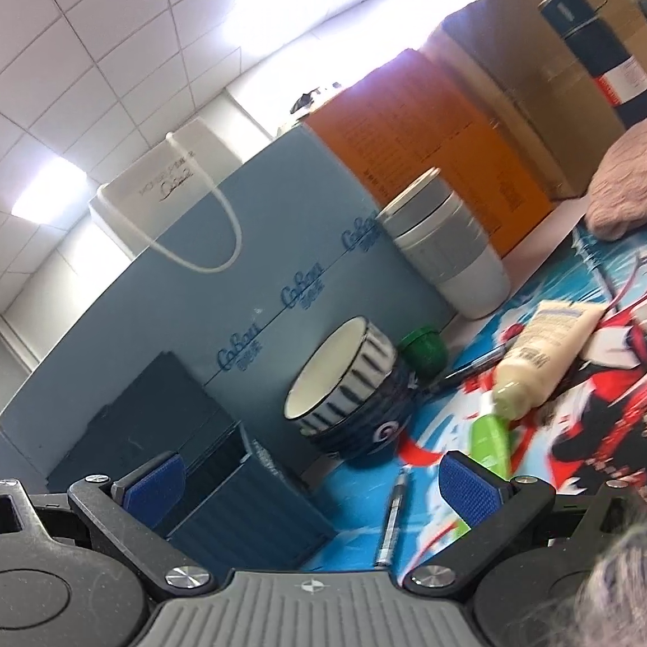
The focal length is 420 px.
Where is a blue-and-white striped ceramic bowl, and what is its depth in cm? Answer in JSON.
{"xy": [352, 404], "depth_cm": 31.7}
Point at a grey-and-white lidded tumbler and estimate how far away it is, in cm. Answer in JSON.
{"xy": [447, 247], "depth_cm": 36.4}
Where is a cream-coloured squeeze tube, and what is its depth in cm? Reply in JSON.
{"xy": [543, 359], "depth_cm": 22.8}
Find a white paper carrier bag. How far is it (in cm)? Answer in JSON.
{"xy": [157, 191], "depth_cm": 39.2}
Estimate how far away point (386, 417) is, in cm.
32.3
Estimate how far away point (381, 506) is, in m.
0.287
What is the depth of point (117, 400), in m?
0.377
